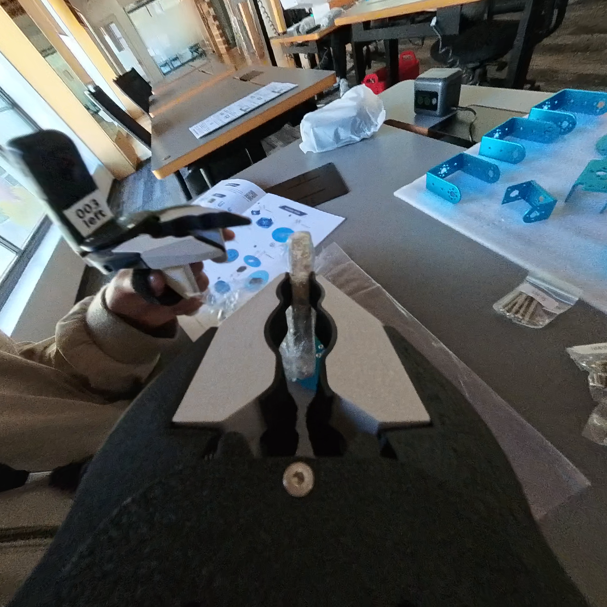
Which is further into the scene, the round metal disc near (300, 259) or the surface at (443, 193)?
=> surface at (443, 193)
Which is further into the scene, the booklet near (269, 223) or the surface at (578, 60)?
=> surface at (578, 60)
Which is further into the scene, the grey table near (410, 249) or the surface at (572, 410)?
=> grey table near (410, 249)
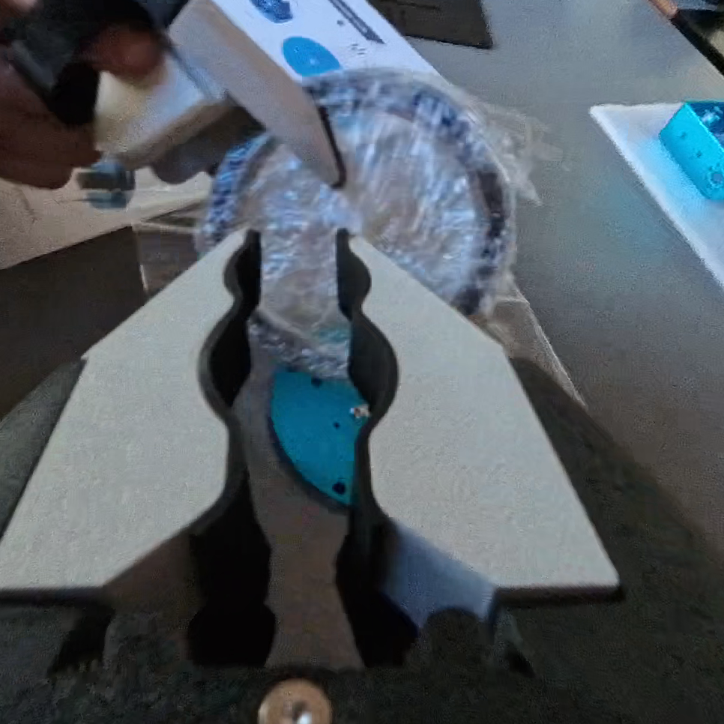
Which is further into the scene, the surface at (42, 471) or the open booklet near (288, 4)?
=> open booklet near (288, 4)
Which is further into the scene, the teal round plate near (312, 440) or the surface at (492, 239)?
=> teal round plate near (312, 440)
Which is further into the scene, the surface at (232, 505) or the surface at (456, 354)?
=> surface at (456, 354)
